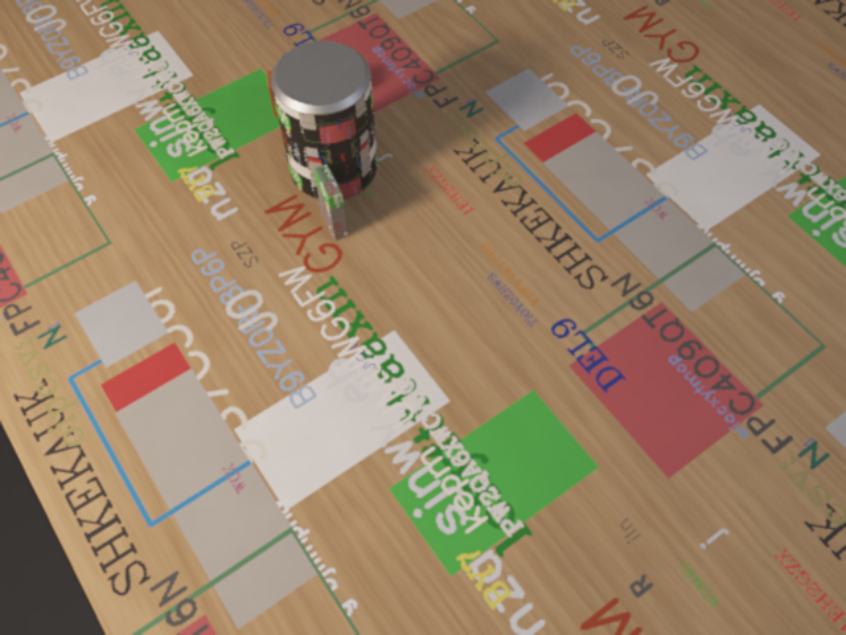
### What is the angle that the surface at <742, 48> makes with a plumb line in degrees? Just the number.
90

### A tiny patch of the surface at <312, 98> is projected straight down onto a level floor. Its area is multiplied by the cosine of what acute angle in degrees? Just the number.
1

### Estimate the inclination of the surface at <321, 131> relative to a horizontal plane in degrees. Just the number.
90

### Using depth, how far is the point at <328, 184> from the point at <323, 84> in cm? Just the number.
7

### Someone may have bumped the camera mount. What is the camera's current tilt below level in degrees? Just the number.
61

